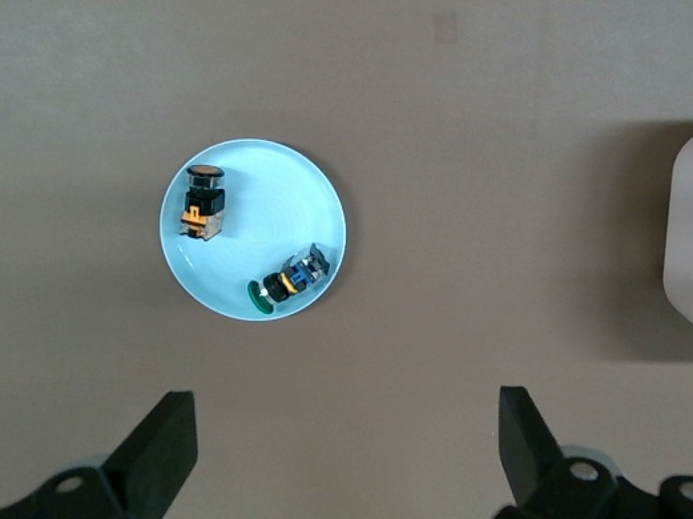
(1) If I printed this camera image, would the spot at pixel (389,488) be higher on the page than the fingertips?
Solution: no
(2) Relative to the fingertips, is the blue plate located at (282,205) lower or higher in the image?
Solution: higher
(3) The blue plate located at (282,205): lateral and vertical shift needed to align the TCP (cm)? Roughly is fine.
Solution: 9 left; 3 up
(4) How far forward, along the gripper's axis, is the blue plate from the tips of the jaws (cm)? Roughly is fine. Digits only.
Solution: 36
